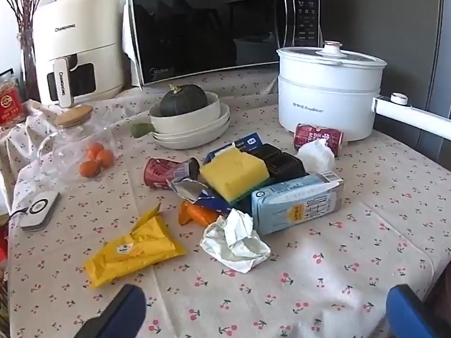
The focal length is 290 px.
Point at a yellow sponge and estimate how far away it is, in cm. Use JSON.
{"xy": [234, 171], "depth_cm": 34.4}
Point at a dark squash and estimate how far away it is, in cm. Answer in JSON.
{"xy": [187, 98], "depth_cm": 52.4}
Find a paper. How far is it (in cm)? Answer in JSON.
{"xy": [231, 240], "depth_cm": 29.8}
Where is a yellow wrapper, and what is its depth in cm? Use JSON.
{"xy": [149, 245], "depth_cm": 32.8}
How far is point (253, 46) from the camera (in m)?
0.603
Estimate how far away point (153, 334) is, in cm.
25.3
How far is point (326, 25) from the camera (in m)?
0.819
